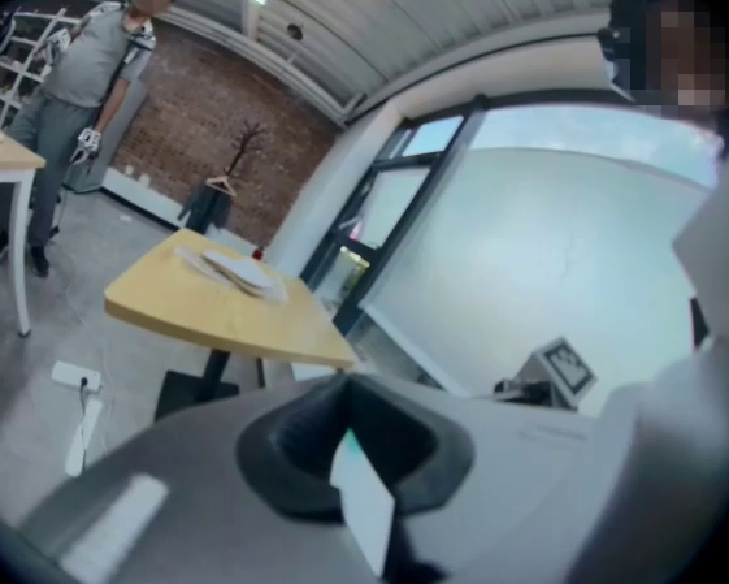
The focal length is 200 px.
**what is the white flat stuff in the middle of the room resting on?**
it's on the light wood table with the dark base.

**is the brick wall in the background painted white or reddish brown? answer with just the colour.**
brown

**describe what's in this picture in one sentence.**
a tilted wide-angle view of a room with a brick wall, big windows, light wood tables, a coat rack and a person in grey standing at the left.

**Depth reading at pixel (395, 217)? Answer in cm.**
approximately 146 cm

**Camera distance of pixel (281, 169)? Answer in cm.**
approximately 224 cm

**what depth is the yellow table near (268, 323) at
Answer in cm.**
approximately 45 cm

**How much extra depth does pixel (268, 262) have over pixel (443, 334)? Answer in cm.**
approximately 129 cm

